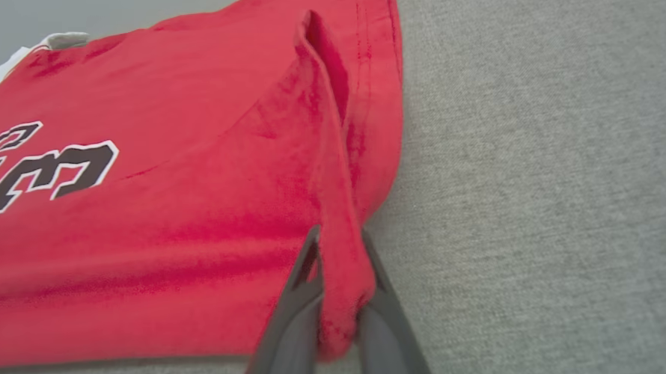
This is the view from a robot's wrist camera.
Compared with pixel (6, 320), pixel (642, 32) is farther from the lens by 29 millimetres.
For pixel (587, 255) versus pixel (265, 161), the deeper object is pixel (265, 161).
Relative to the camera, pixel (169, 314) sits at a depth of 117 millimetres.
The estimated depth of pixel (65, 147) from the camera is 189 millimetres.
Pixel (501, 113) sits 146 millimetres from the camera.
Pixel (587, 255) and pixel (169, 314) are 129 millimetres apart.
